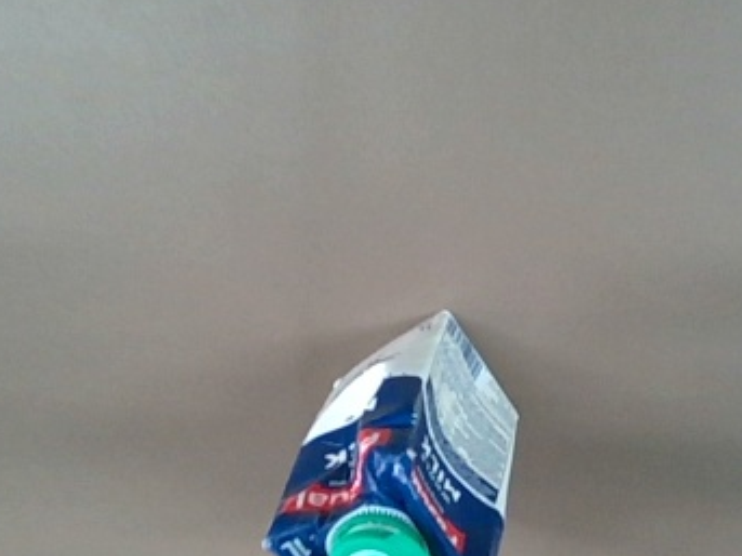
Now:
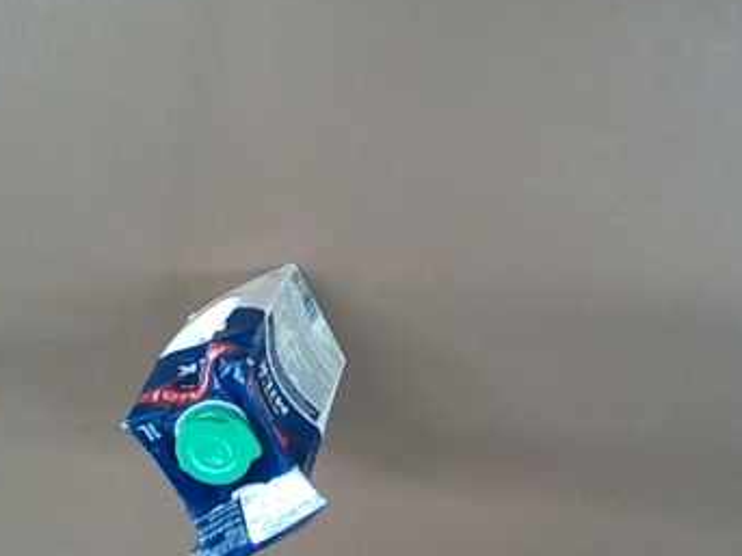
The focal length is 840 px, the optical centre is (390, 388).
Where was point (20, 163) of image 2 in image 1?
[138, 236]
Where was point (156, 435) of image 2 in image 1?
[305, 554]
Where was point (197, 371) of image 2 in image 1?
[348, 460]
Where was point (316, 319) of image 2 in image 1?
[480, 372]
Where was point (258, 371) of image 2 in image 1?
[421, 456]
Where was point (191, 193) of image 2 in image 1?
[323, 245]
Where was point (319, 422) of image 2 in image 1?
[498, 504]
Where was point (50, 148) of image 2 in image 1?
[167, 215]
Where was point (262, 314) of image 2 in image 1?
[418, 382]
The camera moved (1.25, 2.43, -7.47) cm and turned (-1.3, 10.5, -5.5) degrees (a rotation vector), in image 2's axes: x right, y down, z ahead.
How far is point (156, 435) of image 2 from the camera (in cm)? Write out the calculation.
Same point in image 1: (305, 554)
Lens distortion: small
With the camera's turn undone = (305, 554) rotated by (1.3, -10.5, 5.5) degrees = (130, 523)
Shift in y = 523 - 435 = 88 px
Pixels from centre = 523 - 388 = 135 px
Depth = (focal length × move down - pixels from centre × move ahead) / shift = (840 × 2.43 - 135 × (-7.47)) / 88 = (2041.2 - (-1008.45)) / 88 = 3049.65 / 88 = 34.7 cm
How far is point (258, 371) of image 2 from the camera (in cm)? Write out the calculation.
Same point in image 1: (421, 456)
Lens distortion: small
With the camera's turn undone = (421, 456) rotated by (1.3, -10.5, 5.5) degrees = (261, 433)
Shift in y = 433 - 371 = 62 px
Pixels from centre = 433 - 388 = 45 px
Depth = (focal length × move down - pixels from centre × move ahead) / shift = (840 × 2.43 - 45 × (-7.47)) / 62 = (2041.2 - (-336.15)) / 62 = 2377.35 / 62 = 38.3 cm
